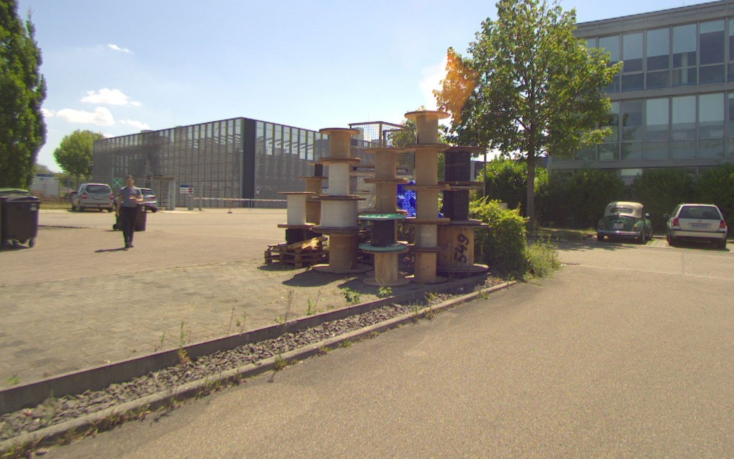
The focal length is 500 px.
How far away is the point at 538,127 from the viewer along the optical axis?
21119 mm

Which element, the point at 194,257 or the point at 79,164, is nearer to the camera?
the point at 194,257

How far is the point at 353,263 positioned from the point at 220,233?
8.72 meters

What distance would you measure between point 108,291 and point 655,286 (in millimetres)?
8892

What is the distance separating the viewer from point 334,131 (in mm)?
9326

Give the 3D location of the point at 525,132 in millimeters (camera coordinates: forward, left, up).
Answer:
(20539, -6662, 3900)

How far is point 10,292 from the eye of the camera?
7.04 meters

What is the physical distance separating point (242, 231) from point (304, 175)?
6.89m

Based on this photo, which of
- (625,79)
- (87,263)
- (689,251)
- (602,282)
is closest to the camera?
(602,282)

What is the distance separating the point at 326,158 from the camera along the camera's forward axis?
924 centimetres

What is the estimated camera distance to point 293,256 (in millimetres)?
10362

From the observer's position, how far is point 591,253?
1383 cm

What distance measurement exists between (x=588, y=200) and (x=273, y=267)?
19259 millimetres

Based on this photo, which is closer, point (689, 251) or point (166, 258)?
point (166, 258)

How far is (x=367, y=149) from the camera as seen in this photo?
896cm

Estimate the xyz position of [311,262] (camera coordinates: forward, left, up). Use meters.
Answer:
(10.31, 1.13, -0.64)

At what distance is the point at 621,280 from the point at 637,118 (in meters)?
25.2

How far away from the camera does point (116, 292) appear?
7195 millimetres

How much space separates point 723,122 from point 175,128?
5319 centimetres

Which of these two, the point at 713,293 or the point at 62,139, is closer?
the point at 713,293

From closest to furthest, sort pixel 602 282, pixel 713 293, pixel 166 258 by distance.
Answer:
pixel 713 293 < pixel 602 282 < pixel 166 258

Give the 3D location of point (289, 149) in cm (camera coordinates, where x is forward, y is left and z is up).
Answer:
(5591, 865, 865)

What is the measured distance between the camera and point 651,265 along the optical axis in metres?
11.3
